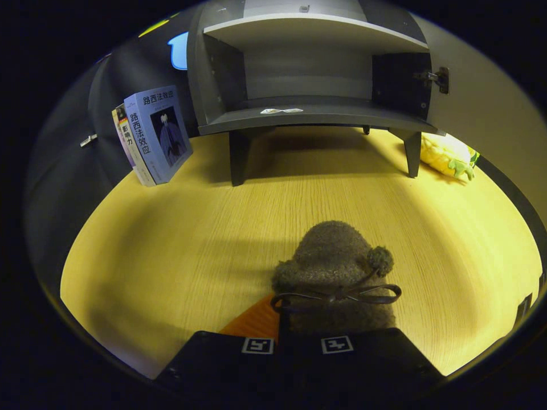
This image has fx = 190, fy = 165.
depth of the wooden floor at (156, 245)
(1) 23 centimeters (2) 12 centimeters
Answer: 1
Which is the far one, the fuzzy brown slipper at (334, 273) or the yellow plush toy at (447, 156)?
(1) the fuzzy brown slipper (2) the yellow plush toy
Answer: 2
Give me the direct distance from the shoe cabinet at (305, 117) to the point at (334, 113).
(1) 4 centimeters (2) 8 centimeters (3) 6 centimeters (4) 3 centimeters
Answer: 1
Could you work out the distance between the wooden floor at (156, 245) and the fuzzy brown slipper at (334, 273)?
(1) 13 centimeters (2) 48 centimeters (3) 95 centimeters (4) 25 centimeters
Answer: 4
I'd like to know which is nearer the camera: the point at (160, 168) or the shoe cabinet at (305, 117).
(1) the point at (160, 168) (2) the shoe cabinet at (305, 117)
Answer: 2
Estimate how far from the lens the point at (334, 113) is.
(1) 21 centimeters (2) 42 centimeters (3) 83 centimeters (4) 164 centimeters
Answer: 1
